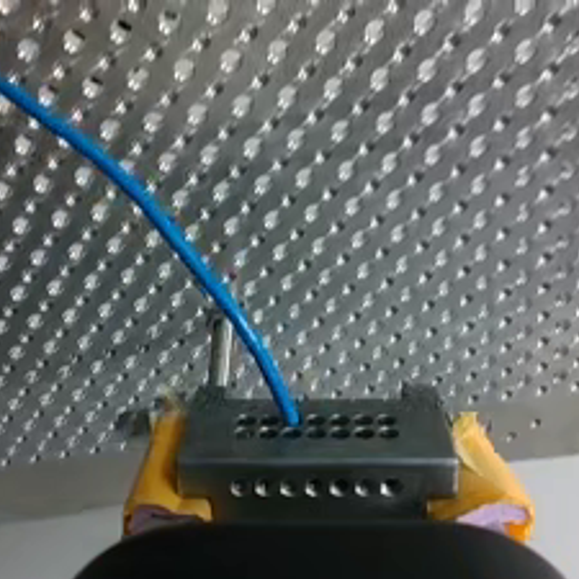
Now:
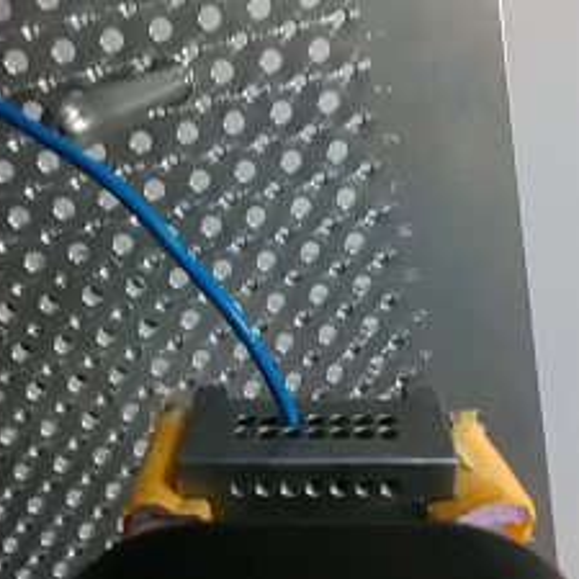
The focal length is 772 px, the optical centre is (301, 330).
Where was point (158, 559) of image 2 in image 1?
on the gripper
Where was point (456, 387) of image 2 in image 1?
out of view
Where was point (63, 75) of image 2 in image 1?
out of view
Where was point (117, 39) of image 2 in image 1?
out of view
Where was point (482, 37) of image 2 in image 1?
out of view
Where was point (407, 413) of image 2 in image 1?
on the gripper
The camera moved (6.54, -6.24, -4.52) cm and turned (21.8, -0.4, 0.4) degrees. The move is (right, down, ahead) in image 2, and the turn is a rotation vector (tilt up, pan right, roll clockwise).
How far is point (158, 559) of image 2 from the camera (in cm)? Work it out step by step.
Match in image 1: it moves with the camera, so can't triangulate
Depth by eye ≈ 8.6 cm
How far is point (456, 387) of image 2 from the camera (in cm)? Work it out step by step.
Match in image 1: out of view, so can't triangulate
Depth by eye ≈ 36.6 cm
